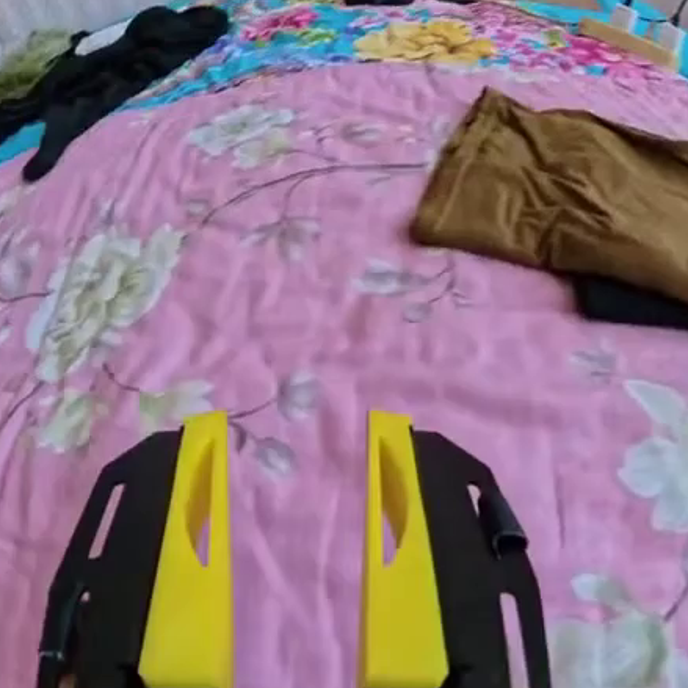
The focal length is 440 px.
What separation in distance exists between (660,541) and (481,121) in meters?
0.384

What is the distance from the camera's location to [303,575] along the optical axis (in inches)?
7.83

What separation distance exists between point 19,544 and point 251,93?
22.60 inches

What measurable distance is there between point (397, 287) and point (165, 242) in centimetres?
21.4

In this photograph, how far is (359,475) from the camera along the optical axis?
9.01 inches

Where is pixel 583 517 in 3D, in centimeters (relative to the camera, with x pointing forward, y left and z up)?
(20.5, -13.1, -8.7)

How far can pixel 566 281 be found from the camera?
30.0 centimetres

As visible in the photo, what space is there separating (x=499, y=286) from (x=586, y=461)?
0.136 metres

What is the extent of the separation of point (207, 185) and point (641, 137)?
1.407 ft

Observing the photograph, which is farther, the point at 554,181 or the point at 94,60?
the point at 94,60

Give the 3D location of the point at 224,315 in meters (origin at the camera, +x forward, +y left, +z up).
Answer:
(0.310, 0.085, 0.022)

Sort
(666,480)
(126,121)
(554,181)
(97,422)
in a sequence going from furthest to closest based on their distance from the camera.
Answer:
(126,121)
(554,181)
(97,422)
(666,480)

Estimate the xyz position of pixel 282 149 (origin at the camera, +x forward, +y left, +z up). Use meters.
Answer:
(0.426, 0.058, 0.199)

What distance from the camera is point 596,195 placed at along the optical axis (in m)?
0.322

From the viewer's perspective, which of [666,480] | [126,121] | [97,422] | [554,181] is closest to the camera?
[666,480]

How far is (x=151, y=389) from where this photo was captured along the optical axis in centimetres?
27.7

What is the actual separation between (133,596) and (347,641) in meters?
0.156

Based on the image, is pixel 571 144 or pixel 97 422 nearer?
pixel 97 422

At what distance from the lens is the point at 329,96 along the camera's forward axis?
1.604 feet

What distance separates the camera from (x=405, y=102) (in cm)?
46.2

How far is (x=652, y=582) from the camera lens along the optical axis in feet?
0.590

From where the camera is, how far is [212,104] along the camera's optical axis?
540 mm

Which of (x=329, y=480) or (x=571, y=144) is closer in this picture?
(x=329, y=480)
